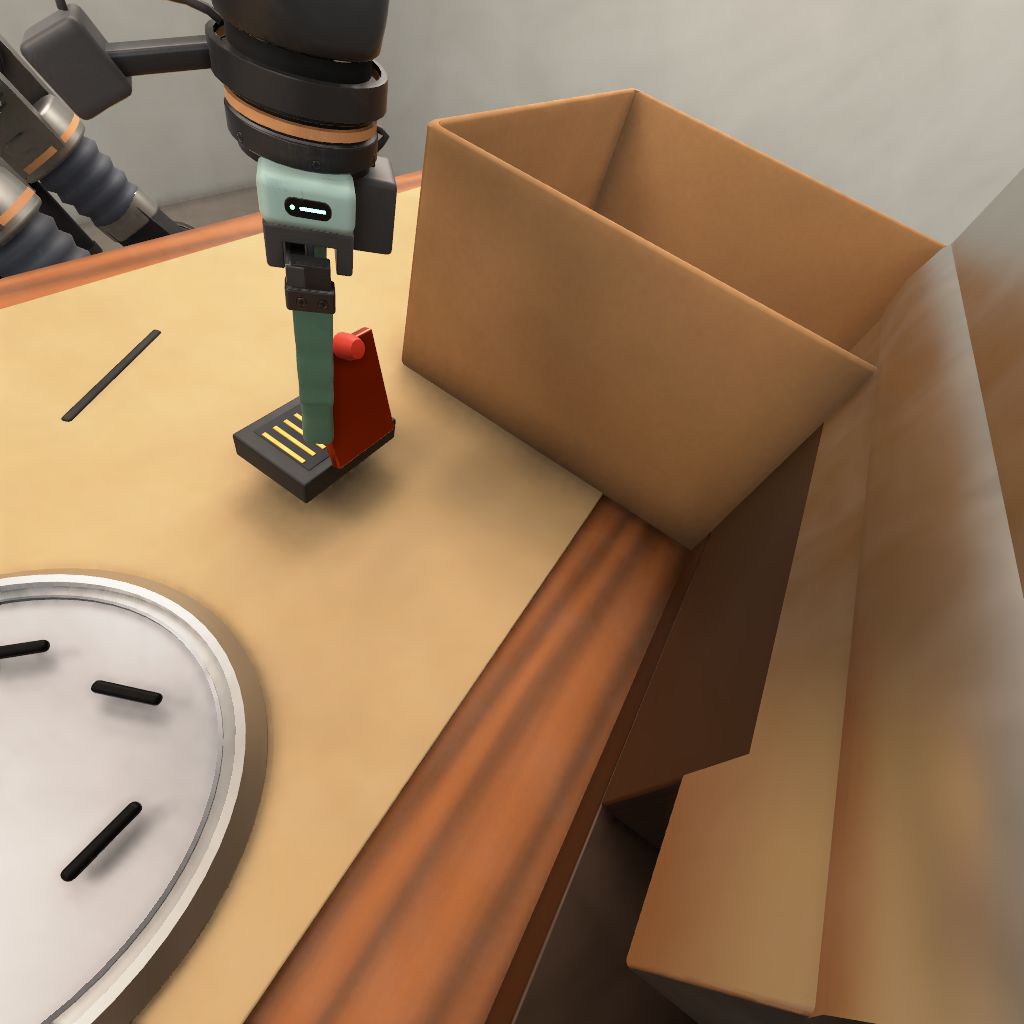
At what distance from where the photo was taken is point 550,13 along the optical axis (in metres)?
1.725

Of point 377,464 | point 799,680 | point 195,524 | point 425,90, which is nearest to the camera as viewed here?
point 799,680

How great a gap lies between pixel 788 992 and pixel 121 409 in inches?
20.27

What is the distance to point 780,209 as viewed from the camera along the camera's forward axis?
629mm

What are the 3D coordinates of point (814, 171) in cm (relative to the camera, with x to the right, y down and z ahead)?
(99.6, -112.1, 162.2)

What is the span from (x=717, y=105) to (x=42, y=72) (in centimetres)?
208.0

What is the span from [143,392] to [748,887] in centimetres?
51.3

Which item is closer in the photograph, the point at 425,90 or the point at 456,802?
the point at 456,802

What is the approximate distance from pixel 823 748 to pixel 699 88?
2.172m

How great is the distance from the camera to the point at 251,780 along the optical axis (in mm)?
272

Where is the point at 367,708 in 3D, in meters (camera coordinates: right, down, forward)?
(-0.093, 0.127, 0.318)

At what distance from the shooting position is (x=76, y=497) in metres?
0.348

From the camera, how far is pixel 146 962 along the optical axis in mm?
219

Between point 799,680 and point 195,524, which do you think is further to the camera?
point 195,524

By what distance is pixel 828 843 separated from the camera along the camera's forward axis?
127mm

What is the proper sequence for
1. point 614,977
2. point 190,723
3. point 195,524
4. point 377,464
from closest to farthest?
point 614,977
point 190,723
point 195,524
point 377,464

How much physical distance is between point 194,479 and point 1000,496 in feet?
1.497

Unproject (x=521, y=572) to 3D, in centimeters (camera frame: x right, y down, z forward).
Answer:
(0.8, 5.0, 41.0)

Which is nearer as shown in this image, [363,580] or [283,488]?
[363,580]

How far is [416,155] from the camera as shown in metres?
2.280

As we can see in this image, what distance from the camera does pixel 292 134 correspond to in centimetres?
20.1

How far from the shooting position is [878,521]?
0.194 meters
